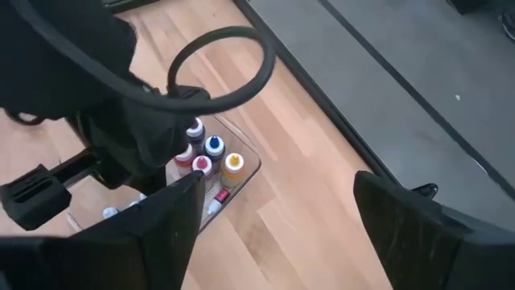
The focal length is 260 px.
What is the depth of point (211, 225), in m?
0.43
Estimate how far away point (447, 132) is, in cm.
167.7
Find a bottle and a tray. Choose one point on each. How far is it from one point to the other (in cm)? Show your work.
Bottle: at (233, 176), depth ≈ 40.4 cm
Tray: at (93, 197), depth ≈ 42.1 cm
Difference across the image ≈ 23.4 cm
Depth difference = 42.1 - 40.4 = 1.7 cm
Distance = √(difference across the image² + depth difference²) = √(23.4² + 1.7²) = 23.5 cm
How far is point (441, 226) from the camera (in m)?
0.06
